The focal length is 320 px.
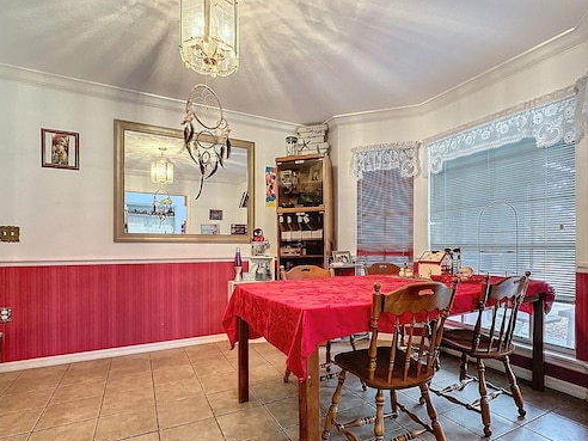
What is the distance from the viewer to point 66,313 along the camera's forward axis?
3.07 metres

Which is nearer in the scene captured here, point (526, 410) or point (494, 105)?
point (526, 410)

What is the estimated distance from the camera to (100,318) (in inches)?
125

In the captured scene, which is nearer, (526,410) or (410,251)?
(526,410)

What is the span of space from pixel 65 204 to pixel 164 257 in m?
1.01

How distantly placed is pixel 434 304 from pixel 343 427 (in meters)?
0.80

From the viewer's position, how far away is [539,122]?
2562 mm

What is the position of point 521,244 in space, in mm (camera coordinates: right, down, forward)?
(1941, 212, 2696)

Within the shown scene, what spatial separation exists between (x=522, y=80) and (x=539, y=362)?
2.27 meters

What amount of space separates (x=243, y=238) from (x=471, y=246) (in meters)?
2.46

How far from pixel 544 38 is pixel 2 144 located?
4516 mm

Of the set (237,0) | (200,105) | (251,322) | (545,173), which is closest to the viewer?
(251,322)

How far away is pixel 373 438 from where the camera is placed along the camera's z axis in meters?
1.73

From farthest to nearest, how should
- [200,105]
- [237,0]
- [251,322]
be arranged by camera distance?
[200,105], [237,0], [251,322]

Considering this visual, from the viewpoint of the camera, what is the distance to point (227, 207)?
382cm

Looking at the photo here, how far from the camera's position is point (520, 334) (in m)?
2.72

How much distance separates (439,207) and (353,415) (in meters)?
2.33

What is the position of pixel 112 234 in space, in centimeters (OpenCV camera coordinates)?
(-181, 16, 332)

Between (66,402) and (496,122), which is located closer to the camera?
(66,402)

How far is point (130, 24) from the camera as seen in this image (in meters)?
2.40

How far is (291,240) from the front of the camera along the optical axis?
4.03 metres

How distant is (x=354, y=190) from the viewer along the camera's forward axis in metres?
3.89

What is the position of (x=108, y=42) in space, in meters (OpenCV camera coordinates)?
(-1.41, -1.34, 2.63)
